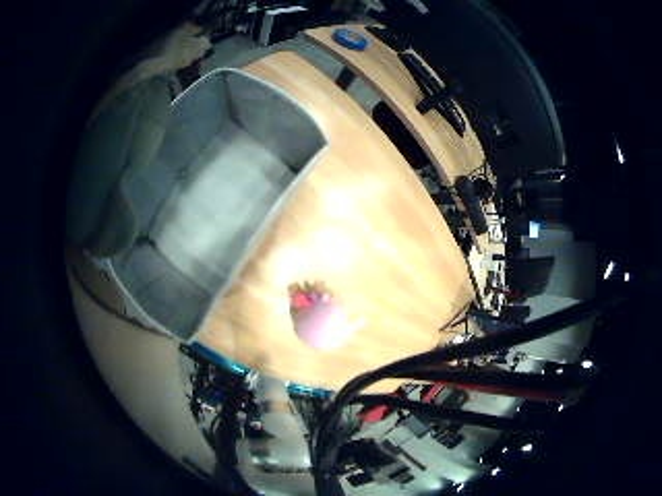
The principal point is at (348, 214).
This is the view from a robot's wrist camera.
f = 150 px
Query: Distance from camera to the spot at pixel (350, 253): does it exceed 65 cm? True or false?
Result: False
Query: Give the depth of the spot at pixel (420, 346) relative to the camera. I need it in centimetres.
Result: 53.4 cm
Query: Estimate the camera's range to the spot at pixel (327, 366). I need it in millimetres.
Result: 352 mm
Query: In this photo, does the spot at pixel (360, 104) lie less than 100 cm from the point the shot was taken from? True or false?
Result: False
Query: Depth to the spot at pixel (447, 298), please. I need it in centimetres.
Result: 60.2 cm
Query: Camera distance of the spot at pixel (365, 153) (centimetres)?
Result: 39.9 cm
